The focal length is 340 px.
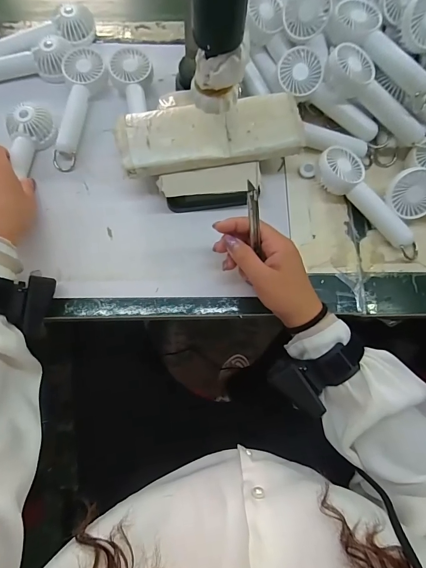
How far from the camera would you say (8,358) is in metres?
0.309

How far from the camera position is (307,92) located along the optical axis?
1.449ft

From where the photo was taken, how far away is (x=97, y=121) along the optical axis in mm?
460

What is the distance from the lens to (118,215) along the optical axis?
0.429 metres

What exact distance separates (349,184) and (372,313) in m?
0.156

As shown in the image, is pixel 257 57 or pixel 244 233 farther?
pixel 257 57

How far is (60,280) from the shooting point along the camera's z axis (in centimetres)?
39.7

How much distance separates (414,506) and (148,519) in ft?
0.796

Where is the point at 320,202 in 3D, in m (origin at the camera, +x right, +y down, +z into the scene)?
(0.135, -0.101, 0.441)

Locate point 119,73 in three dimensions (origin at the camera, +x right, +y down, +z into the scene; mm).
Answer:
(-123, -273, 458)

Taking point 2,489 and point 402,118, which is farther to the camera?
point 402,118

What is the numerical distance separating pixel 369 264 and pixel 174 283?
23.7cm

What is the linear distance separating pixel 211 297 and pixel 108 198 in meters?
0.184

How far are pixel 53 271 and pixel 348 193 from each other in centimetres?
37.2

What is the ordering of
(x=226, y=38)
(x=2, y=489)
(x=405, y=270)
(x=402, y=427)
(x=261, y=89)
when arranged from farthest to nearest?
(x=261, y=89)
(x=405, y=270)
(x=402, y=427)
(x=226, y=38)
(x=2, y=489)

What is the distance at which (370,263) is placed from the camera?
0.422 m

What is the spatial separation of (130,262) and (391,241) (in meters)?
0.318

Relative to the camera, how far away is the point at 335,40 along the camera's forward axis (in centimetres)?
44.1

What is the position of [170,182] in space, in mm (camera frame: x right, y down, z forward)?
(-50, -119, 407)

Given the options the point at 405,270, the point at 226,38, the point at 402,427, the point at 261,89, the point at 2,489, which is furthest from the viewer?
the point at 261,89

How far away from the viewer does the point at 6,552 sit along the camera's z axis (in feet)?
0.797

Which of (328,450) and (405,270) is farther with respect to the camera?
(405,270)

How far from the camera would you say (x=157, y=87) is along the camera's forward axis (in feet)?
1.603
